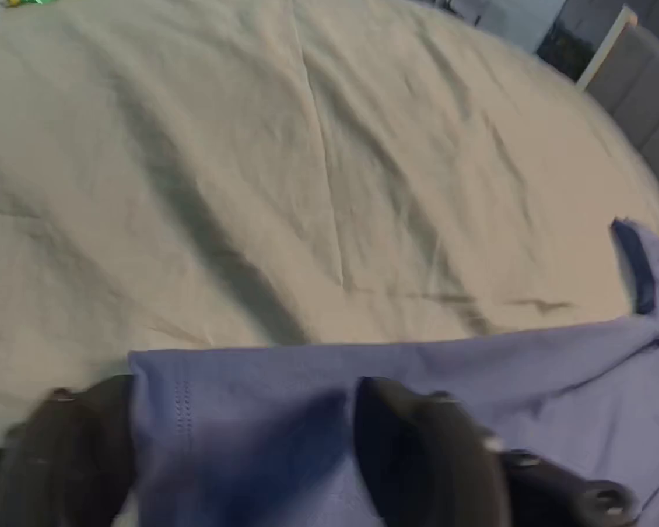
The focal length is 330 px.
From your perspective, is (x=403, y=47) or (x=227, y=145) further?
(x=403, y=47)

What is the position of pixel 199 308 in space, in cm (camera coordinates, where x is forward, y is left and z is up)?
(12.0, 4.9, -1.8)

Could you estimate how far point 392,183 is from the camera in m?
0.197

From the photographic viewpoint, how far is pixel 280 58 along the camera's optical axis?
238mm

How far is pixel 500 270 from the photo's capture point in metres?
0.195

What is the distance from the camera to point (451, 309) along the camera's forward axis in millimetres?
167

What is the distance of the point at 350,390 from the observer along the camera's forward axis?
12.6 cm

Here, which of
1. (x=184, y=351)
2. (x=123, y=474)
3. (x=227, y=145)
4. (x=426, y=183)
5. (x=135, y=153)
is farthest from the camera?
(x=426, y=183)

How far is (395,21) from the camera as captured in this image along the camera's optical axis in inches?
16.31

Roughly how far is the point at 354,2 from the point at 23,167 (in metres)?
0.520

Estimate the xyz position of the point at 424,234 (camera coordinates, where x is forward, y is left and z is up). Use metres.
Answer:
(0.184, -0.054, 0.015)

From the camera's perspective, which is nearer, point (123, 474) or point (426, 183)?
point (123, 474)

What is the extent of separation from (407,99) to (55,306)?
29.3 centimetres

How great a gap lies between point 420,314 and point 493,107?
0.318m

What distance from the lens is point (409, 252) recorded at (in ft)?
0.567

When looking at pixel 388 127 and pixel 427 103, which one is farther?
pixel 427 103

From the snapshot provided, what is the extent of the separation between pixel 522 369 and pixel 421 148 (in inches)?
6.32

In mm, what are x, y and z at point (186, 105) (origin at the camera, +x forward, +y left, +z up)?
(173, 84, 97)

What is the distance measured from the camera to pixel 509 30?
2.228 meters

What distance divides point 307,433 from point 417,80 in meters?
0.324

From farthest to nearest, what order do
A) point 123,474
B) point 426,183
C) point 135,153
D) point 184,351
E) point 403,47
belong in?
1. point 403,47
2. point 426,183
3. point 135,153
4. point 184,351
5. point 123,474

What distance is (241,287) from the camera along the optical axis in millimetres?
130

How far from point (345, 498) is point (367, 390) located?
44 millimetres
